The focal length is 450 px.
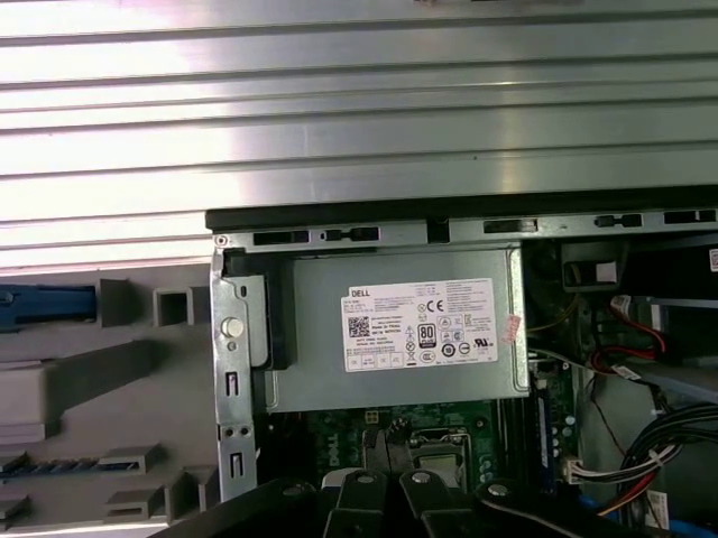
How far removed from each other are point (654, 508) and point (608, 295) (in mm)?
161

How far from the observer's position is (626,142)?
1.272 ft

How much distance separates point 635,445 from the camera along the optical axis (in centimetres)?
32.2

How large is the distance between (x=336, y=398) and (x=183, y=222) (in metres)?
0.236

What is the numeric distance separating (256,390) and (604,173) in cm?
34.7

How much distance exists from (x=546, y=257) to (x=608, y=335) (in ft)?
0.257

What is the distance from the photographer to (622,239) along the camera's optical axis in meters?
0.225

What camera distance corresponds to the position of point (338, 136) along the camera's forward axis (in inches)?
15.14

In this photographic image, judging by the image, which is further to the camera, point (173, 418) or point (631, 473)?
point (173, 418)

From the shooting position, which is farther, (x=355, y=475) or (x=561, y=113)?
(x=561, y=113)

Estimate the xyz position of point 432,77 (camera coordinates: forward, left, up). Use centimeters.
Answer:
(38.7, -6.6, 17.3)

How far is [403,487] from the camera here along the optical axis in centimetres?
10.9

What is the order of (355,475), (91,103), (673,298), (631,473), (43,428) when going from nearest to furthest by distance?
1. (355,475)
2. (673,298)
3. (631,473)
4. (43,428)
5. (91,103)

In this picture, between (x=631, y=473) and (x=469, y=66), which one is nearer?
(x=631, y=473)

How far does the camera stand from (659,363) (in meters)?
0.300

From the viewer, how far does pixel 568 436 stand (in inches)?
14.12

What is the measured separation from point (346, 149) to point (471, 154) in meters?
0.109

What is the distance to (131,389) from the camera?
0.369 meters

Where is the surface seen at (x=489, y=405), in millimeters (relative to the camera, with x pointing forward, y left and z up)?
(362, -108, -106)

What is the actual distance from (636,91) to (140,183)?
1.450 ft

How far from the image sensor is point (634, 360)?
317 millimetres

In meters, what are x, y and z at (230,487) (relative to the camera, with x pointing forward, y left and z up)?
(0.204, 0.059, -0.098)

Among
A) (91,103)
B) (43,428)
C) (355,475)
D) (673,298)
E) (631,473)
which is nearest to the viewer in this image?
(355,475)
